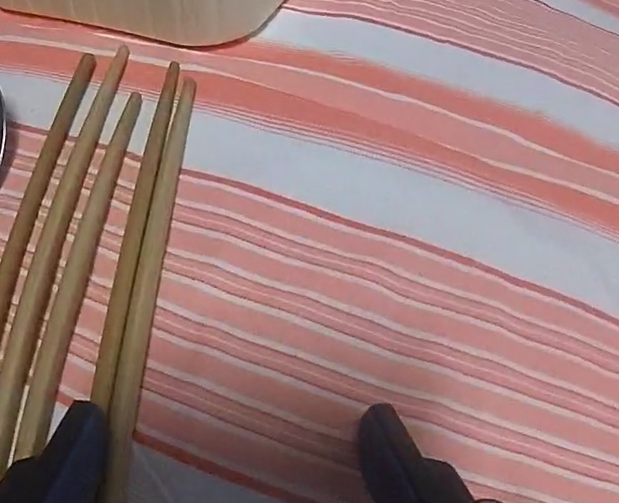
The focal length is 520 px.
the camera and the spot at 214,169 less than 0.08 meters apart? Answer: No.
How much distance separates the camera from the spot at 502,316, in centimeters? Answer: It's roughly 14.3 centimeters from the lens.
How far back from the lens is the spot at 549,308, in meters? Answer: Estimated at 0.145 meters.
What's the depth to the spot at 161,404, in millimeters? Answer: Around 122 millimeters.
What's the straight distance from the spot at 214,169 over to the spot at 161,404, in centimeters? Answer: ~7.6 centimeters
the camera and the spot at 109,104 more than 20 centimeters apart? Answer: No.
